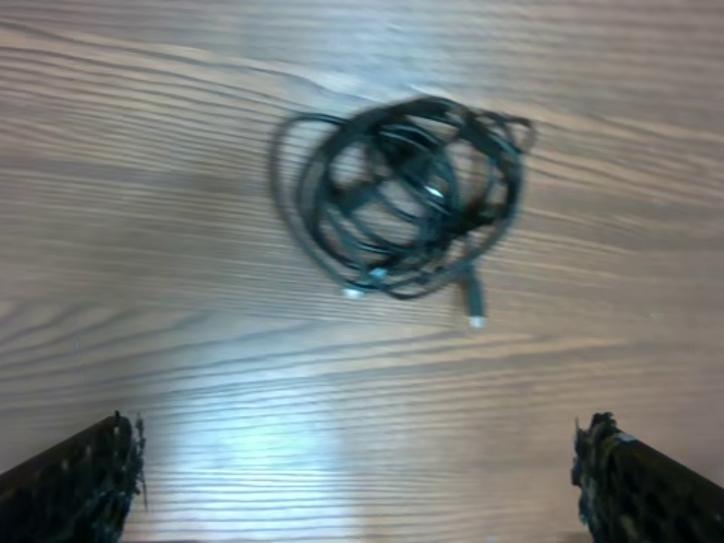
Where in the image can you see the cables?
[400,196]

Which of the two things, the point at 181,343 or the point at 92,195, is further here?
the point at 181,343

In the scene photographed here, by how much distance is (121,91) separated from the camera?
0.945 ft

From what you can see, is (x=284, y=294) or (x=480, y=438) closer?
(x=284, y=294)

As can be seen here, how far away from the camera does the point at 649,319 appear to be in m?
0.38

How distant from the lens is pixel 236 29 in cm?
28.9

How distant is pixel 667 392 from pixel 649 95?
9.49 inches

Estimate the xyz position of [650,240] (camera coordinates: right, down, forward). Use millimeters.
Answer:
(218, -23, 366)

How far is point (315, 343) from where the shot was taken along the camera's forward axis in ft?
1.14

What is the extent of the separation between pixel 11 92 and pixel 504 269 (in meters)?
0.33

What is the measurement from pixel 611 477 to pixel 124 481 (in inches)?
3.50

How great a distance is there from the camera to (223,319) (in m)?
0.33

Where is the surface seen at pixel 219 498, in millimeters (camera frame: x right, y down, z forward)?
(-107, 171, 368)

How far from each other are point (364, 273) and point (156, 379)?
0.526 ft

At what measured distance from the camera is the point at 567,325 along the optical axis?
0.37 metres

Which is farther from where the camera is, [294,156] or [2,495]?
[294,156]

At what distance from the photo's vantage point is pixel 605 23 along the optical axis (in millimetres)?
320

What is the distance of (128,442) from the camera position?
0.307ft
